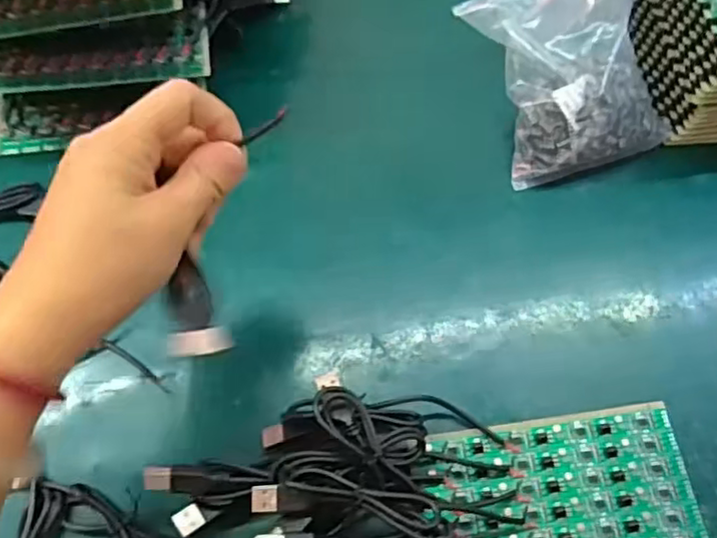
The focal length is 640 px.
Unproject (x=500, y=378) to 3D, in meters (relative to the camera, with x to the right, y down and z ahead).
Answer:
(0.087, 0.066, 0.376)

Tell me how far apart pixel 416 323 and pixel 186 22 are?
0.26 meters

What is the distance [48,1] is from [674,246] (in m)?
0.43

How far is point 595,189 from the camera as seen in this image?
1.429 feet

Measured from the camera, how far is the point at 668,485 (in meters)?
0.34

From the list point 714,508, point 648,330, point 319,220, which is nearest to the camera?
point 714,508

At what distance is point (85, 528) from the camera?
0.36 metres

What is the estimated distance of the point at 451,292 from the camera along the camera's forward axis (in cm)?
40.4

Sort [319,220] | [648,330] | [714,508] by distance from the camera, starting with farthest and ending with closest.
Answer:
[319,220] → [648,330] → [714,508]

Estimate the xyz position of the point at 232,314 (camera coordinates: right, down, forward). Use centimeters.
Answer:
(-7.4, 2.8, 40.1)

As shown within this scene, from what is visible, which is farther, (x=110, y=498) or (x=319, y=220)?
(x=319, y=220)

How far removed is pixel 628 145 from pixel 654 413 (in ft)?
0.61

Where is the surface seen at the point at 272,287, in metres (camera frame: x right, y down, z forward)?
(-0.051, 0.012, 0.410)

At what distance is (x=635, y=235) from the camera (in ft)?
1.37

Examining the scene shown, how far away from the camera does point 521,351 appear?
381 millimetres

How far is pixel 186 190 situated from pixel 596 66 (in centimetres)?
29.5

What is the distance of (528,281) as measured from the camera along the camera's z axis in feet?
1.33

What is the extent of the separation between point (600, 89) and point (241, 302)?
0.883 ft

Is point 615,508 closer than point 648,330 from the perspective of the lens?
Yes

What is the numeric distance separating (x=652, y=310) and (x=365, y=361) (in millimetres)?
186

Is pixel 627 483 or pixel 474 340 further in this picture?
pixel 474 340

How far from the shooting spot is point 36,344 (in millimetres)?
254

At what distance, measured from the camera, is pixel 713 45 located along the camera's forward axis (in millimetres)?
385
